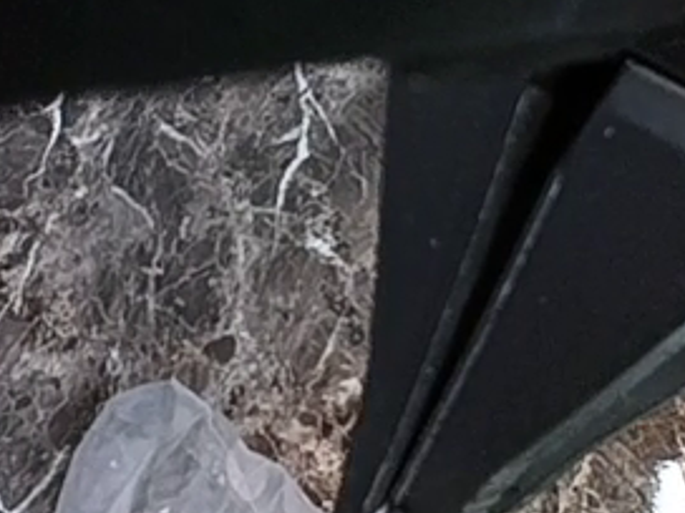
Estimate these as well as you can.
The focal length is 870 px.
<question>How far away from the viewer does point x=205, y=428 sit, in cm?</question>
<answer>That's 40.8 cm.</answer>
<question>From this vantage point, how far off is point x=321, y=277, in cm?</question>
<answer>Estimated at 45.0 cm.</answer>
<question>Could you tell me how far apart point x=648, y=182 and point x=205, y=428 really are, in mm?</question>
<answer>Just about 360 mm.</answer>
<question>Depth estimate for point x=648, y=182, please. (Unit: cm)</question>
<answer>Looks like 7.1 cm.</answer>
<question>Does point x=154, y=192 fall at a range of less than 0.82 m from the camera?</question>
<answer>Yes.</answer>
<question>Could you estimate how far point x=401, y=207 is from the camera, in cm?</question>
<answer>9.2 cm.</answer>
